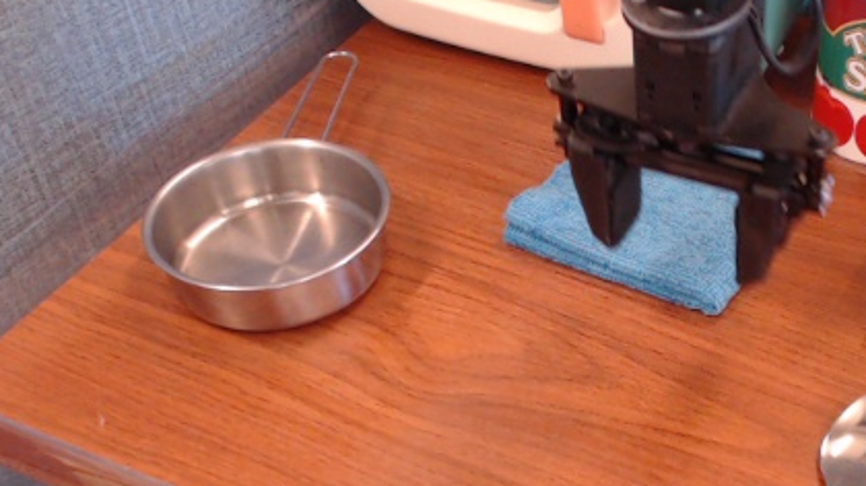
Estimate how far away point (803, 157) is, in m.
0.42
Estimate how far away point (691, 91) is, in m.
0.40
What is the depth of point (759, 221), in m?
0.42
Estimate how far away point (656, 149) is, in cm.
43.2
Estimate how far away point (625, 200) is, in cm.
46.6
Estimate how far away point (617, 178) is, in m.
0.46
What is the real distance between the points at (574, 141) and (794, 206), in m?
0.08
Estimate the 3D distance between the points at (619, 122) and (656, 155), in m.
0.02
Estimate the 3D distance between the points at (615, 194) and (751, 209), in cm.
5.8
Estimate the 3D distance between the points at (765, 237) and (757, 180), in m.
0.02
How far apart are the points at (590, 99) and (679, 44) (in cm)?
4.8
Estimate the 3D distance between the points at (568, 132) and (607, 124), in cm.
1.6
